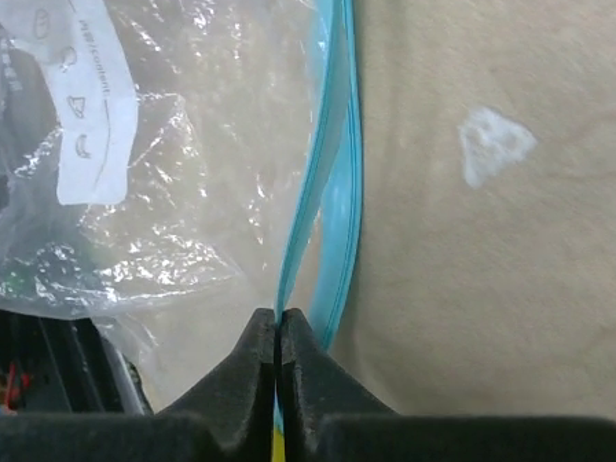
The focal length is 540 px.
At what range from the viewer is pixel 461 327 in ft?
0.43

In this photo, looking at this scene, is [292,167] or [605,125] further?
[292,167]

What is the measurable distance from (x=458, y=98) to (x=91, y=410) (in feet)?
0.73

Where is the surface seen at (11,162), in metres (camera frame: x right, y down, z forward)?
(-0.158, -0.036, 0.281)

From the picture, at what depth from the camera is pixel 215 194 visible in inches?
7.45

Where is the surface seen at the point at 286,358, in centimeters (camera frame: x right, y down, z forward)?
(-0.4, 2.5, 10.4)

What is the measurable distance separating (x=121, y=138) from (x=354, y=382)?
6.24 inches

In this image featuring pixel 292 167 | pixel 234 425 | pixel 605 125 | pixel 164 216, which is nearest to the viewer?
pixel 234 425

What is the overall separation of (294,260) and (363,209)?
26mm

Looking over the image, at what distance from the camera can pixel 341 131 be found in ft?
0.49

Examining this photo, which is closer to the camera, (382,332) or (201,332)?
(382,332)

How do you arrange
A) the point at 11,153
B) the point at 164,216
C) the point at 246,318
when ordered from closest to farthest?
the point at 246,318 < the point at 164,216 < the point at 11,153

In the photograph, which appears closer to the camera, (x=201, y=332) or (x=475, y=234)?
(x=475, y=234)

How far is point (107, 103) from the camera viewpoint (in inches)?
8.42

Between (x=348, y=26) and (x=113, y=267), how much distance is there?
0.14 meters

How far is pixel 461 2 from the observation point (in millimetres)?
127

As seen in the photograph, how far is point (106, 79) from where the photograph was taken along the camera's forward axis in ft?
0.70

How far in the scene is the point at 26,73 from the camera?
0.26m

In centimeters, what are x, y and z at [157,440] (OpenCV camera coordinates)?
(-0.9, 1.3, 3.3)

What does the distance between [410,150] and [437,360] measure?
53 millimetres

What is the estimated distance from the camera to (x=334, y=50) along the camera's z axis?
14.8 cm

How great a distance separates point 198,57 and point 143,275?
0.09 metres

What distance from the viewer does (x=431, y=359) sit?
0.14 meters
